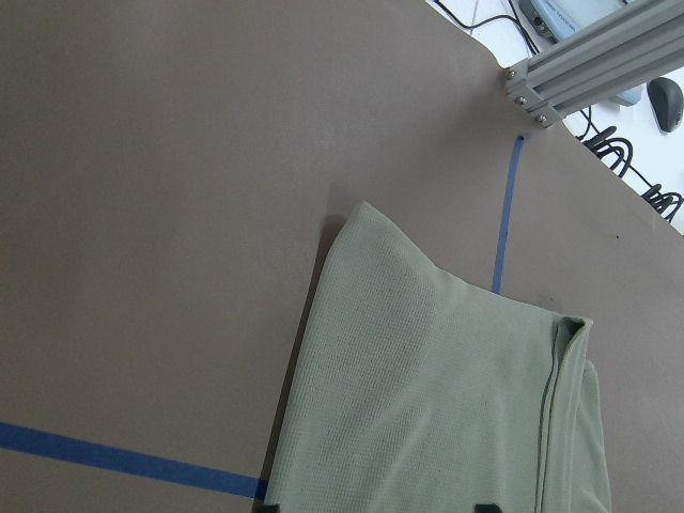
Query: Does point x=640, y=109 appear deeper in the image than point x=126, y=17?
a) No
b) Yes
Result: b)
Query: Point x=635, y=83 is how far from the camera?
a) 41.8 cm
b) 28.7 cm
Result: a)
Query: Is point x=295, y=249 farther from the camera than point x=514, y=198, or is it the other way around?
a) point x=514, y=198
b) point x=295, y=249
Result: a)
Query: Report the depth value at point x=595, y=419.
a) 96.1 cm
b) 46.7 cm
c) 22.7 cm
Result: b)
